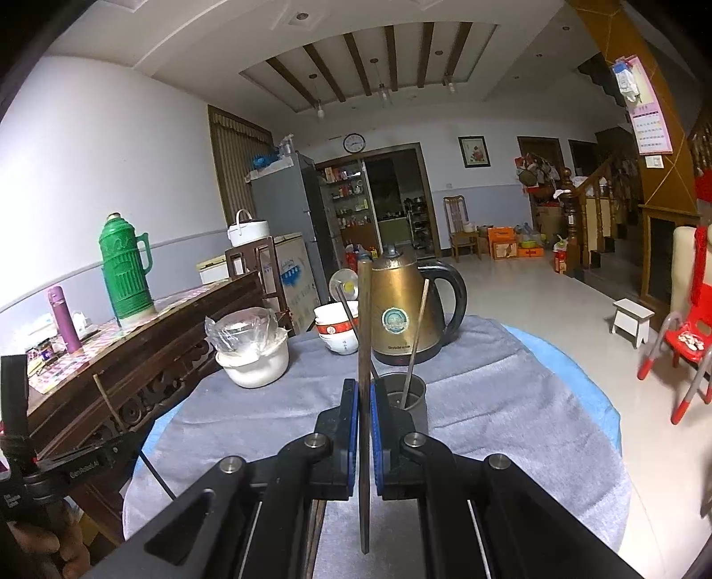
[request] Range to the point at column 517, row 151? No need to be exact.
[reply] It's 364 cm away.
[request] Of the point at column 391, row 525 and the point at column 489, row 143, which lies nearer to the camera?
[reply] the point at column 391, row 525
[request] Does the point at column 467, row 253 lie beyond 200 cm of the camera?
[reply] yes
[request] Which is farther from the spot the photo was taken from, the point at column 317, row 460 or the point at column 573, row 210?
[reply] I think the point at column 573, row 210.
